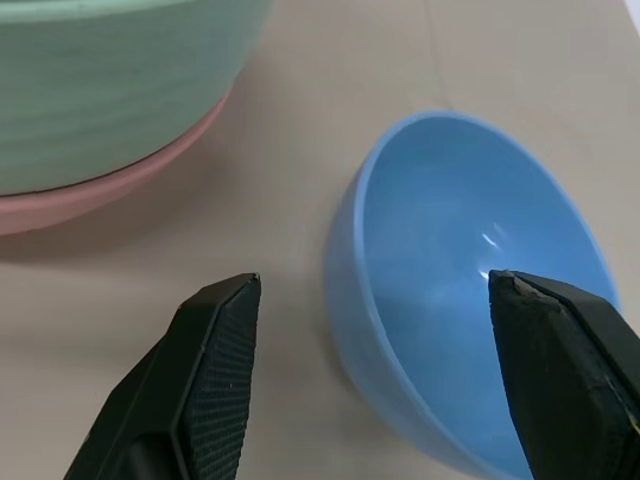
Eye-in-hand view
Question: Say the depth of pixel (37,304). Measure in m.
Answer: It's roughly 0.125 m from the lens.

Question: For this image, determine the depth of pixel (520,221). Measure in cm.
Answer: Maybe 21.0 cm.

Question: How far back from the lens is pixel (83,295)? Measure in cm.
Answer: Roughly 13.1 cm from the viewpoint.

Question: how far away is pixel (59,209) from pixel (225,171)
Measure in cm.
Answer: Best guess: 6.4 cm.

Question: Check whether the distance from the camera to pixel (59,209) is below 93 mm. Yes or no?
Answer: No.

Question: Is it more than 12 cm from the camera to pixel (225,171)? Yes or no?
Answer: Yes.

